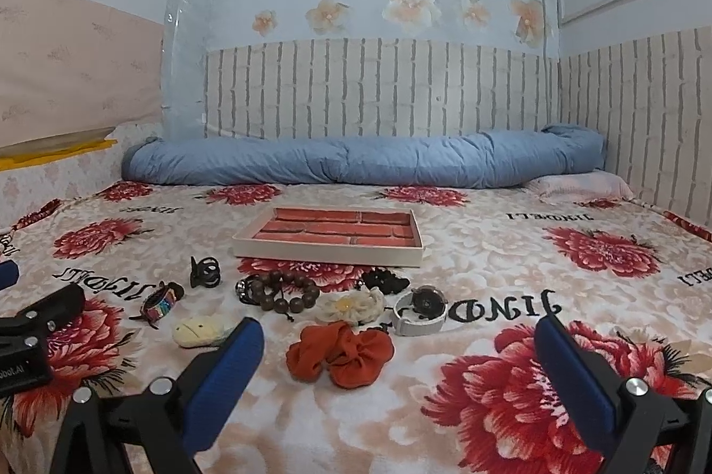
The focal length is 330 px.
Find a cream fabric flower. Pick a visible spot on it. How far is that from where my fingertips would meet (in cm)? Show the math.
Where the fingertips would meet: at (400, 311), depth ≈ 12.9 cm
Cream fabric flower: at (350, 306), depth ≈ 37.1 cm
Forward = object depth - fingertip depth = 37.1 - 12.9 = 24.2 cm
Right of the fingertips ≈ -5.6 cm
Down from the fingertips ≈ 6.3 cm
Straight-line distance = √(forward² + right² + down²) = √(24.2² + (-5.6)² + 6.3²) = 25.6 cm
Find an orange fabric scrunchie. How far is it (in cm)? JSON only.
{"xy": [341, 354], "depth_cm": 25.7}
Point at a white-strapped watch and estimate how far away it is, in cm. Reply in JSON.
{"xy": [420, 311], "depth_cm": 40.4}
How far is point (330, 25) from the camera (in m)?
1.337
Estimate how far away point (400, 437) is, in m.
0.207
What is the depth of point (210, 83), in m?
1.366
